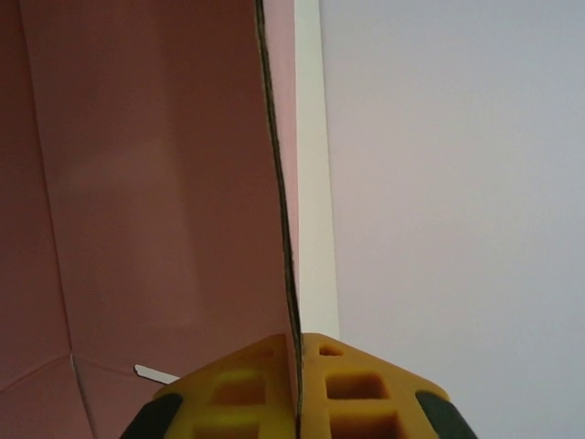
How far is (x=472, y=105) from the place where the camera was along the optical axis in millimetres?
375

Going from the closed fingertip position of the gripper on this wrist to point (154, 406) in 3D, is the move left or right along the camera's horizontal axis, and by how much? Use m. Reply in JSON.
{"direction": "left", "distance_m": 0.025}

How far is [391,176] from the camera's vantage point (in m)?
0.424

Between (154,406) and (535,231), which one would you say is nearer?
(154,406)

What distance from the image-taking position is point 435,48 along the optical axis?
1.244 ft

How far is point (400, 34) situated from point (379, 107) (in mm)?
80

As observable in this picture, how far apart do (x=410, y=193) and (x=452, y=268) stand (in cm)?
9.9

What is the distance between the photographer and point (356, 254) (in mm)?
463

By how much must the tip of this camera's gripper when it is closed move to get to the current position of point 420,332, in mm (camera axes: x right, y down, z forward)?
(156, 106, 350)

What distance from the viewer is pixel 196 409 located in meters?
0.061

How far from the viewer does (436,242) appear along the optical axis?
1.362 ft

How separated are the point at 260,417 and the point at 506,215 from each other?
1.305 feet

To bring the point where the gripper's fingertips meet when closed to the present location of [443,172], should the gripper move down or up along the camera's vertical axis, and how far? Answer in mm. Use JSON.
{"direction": "up", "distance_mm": 88}

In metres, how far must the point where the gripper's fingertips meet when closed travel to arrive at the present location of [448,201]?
0.357

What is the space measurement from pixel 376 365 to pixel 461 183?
1.202 feet

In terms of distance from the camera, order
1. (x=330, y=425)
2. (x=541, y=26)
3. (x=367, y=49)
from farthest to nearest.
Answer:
(x=367, y=49) → (x=541, y=26) → (x=330, y=425)

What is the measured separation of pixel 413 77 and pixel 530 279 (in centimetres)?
25.4

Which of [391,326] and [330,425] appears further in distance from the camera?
[391,326]

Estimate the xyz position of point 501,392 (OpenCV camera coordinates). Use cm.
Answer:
(24.1, 20.3, 41.2)

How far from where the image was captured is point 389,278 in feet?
1.473

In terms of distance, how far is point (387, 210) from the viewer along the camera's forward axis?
434mm

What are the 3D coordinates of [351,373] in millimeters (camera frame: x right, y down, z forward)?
(12, 32, 73)

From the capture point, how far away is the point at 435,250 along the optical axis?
1.369 ft

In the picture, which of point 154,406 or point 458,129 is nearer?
point 154,406

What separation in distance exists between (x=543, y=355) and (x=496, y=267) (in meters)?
0.107

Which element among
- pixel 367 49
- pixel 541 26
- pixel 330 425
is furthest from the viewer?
pixel 367 49

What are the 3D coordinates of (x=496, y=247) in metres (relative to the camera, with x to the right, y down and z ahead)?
(0.222, 0.031, 0.389)
